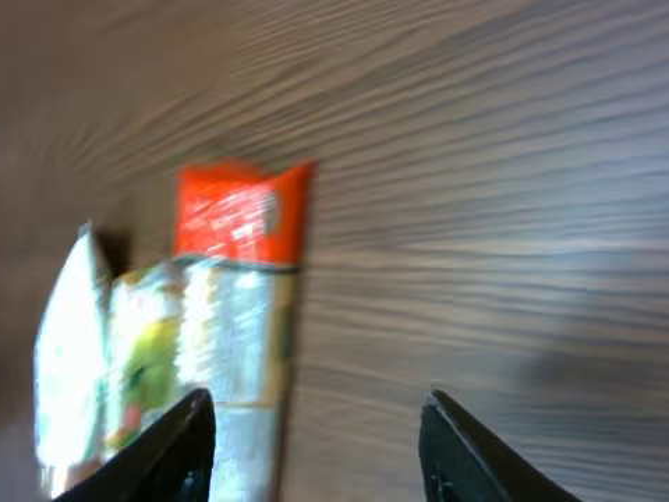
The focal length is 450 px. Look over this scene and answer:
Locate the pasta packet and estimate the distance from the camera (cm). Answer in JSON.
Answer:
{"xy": [239, 265], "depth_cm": 25.9}

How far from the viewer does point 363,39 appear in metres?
0.27

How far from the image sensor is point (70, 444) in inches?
13.16

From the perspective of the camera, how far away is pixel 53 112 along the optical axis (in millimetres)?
442

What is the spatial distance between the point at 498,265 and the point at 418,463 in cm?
11.2

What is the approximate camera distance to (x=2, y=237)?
0.49 meters

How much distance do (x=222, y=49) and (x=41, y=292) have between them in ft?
1.00

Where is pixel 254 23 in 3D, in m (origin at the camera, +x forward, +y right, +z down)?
(0.313, -0.056, -0.160)

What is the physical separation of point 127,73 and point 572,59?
0.34 m

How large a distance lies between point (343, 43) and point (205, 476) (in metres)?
0.26

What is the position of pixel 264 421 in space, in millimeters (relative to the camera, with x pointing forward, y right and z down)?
(265, -42, 101)

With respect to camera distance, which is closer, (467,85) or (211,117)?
(467,85)

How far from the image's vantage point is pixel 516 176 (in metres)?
0.22

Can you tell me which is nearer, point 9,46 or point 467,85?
point 467,85

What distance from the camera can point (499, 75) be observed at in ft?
0.76

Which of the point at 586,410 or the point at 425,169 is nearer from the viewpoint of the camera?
the point at 586,410

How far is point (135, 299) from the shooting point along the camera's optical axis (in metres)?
0.29

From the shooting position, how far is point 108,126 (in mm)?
395
